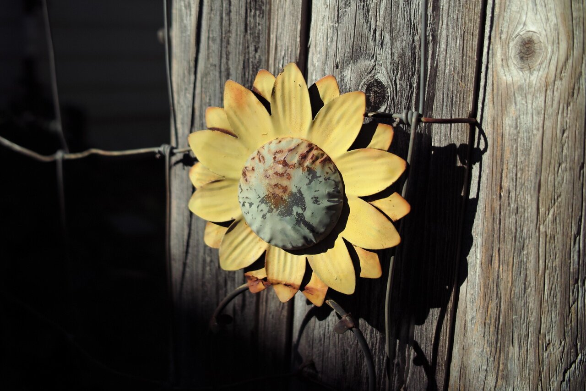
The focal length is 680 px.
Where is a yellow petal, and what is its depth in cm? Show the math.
Position in the image: (290, 103)
Opposite edges: (289, 63), (292, 136)
Apparent span = √((292 - 289)² + (136 - 63)²) = 73 px
Actual span ≈ 4.2 cm
Depth = focal length × actual span / apparent span = 680 × 4.2 / 73 = 39.1 cm
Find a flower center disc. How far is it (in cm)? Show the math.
Position in the image: (290, 193)
Opposite edges: (275, 139), (306, 247)
Apparent span = √((306 - 275)² + (247 - 139)²) = 112 px
Actual span ≈ 6.4 cm
Depth = focal length × actual span / apparent span = 680 × 6.4 / 112 = 38.9 cm
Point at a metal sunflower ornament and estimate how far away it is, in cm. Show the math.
Position in the image: (296, 184)
Opposite edges: (230, 80), (352, 292)
Apparent span = √((352 - 230)² + (292 - 80)²) = 245 px
Actual span ≈ 14.0 cm
Depth = focal length × actual span / apparent span = 680 × 14.0 / 245 = 38.9 cm
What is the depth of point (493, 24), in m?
0.39
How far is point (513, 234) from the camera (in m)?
0.39
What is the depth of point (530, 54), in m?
0.37
